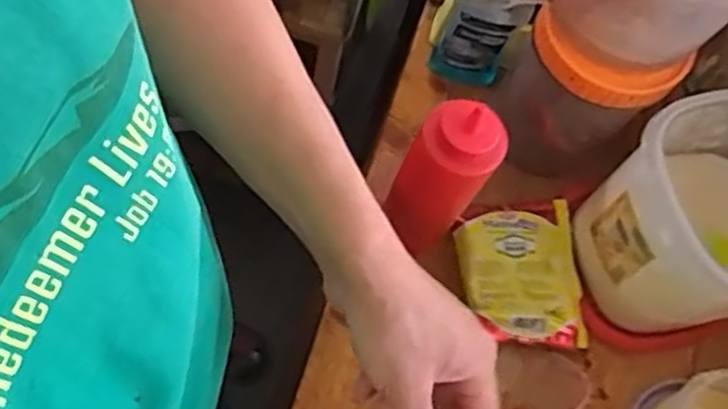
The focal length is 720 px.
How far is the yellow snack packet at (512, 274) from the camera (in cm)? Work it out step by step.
Edge pixels: (555, 199), (579, 348)
Physical span ≈ 14.2 cm
Span in pixels = √((579 - 555)² + (348 - 199)²) = 151 px
Depth = focal length · physical span / span in pixels = 720 · 14.2 / 151 = 67.7 cm
